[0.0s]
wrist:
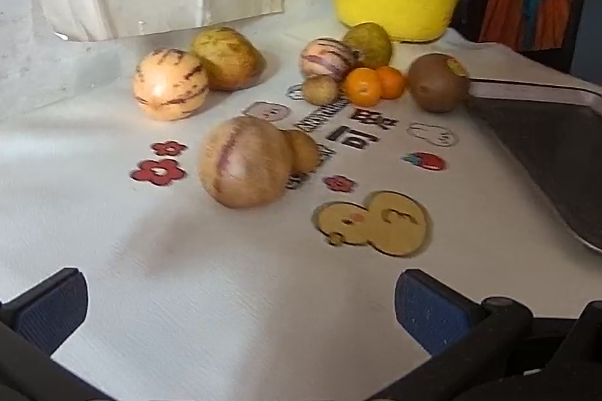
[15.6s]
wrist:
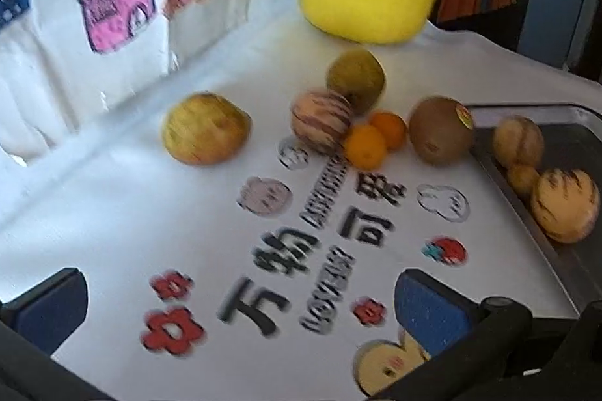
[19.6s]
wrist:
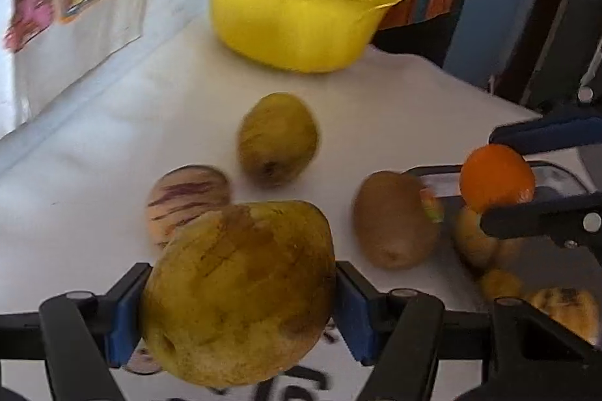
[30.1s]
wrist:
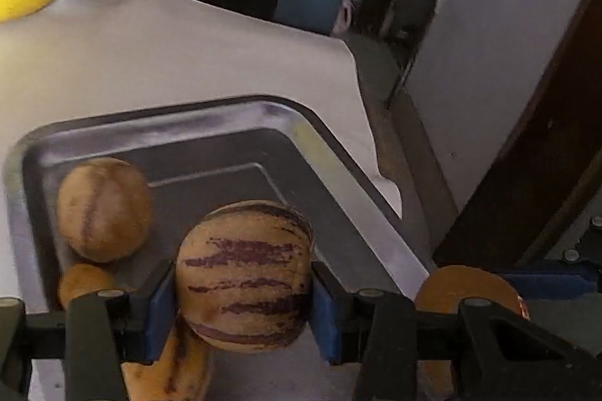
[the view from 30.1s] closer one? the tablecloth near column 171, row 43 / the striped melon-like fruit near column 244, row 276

striped melon-like fruit

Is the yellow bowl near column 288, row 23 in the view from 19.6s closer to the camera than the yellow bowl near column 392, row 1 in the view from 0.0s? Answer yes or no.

yes

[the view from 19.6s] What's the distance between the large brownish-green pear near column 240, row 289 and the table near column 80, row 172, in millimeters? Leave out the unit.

207

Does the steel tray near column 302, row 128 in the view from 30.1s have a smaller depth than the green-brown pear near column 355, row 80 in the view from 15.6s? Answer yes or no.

yes

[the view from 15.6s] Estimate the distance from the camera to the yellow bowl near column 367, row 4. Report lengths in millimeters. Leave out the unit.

512

